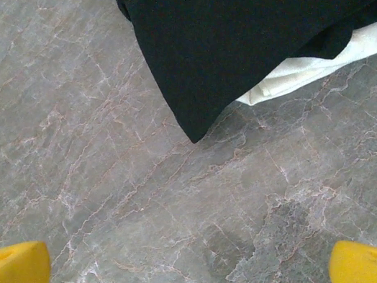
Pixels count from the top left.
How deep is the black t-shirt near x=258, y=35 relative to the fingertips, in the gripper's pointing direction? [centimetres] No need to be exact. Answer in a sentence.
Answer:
The approach depth from the fingertips to the black t-shirt near x=258, y=35 is about 11 cm.
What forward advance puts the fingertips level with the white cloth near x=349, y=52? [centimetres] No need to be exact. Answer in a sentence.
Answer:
Depth-wise, along the approach, the white cloth near x=349, y=52 lies in front of the fingers by 12 cm.
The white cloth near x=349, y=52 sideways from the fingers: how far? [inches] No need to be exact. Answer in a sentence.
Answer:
The horizontal offset in the image from the tool tip to the white cloth near x=349, y=52 is 4 in right.
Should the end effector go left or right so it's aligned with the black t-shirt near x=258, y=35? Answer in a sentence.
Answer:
Measured against the claw, the black t-shirt near x=258, y=35 lies right.
